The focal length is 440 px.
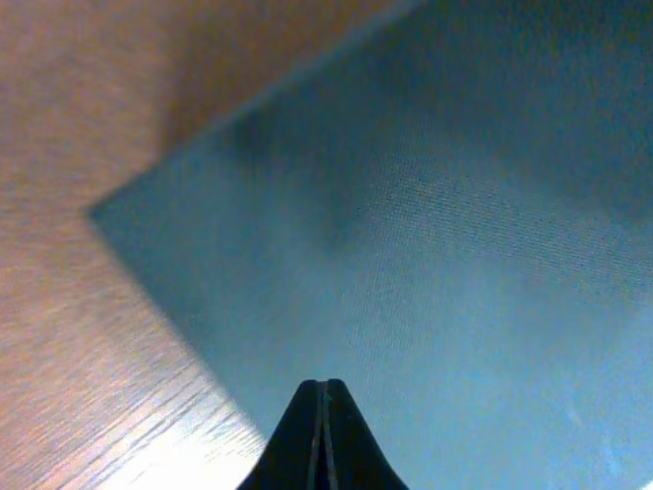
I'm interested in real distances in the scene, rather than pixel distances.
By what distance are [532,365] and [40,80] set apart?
21.1 cm

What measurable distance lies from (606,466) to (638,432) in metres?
0.016

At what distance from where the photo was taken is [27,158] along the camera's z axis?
182 millimetres

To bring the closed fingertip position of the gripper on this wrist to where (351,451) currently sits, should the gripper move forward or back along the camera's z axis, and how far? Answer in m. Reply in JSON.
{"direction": "back", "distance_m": 0.032}

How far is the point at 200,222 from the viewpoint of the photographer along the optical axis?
4.49 inches

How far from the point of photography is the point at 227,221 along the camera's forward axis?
0.115 m

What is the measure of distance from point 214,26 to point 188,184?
10.3 cm

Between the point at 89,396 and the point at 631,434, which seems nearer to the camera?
the point at 631,434

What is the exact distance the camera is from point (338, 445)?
0.064 m

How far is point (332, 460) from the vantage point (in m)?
0.061

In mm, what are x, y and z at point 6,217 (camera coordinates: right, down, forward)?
(-135, -12, 185)

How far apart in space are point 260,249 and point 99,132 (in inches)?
4.41

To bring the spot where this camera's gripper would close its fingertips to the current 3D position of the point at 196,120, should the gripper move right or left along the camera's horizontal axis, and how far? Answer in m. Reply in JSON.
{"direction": "left", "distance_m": 0.054}

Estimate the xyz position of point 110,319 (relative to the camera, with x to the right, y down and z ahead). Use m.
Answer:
(-0.098, 0.034, 0.199)

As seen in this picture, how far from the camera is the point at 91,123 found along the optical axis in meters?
0.183

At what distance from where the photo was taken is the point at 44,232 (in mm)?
188

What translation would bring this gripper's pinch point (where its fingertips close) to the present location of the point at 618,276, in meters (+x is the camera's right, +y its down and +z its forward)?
(0.091, -0.024, 0.039)

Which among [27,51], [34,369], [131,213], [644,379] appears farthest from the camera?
[34,369]

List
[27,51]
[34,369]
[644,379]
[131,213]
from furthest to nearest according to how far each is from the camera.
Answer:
1. [34,369]
2. [27,51]
3. [644,379]
4. [131,213]

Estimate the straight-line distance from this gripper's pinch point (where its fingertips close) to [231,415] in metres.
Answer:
0.139

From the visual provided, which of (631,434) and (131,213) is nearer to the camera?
(131,213)

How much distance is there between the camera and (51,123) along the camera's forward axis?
0.180m

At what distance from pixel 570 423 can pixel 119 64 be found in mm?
213

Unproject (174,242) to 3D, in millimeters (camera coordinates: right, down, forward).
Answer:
(-39, -1, 114)

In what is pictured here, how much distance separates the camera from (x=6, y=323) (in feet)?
0.633

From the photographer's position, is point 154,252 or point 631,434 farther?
point 631,434
